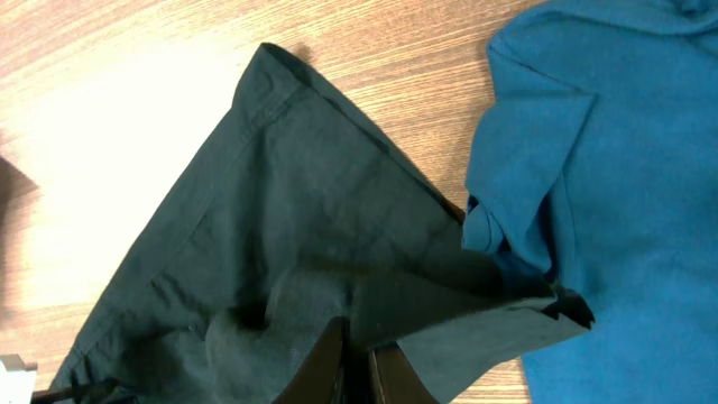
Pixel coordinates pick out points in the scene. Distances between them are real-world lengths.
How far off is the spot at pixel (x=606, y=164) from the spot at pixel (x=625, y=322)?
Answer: approximately 12 cm
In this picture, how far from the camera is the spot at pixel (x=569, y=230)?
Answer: approximately 26 cm
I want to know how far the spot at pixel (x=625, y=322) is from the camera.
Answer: approximately 27 cm
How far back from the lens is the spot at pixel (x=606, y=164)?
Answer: approximately 26 cm
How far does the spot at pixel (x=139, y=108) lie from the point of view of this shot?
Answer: approximately 38 cm
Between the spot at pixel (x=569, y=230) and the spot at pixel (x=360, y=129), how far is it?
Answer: approximately 18 cm
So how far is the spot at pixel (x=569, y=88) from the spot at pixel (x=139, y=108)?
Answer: approximately 40 cm
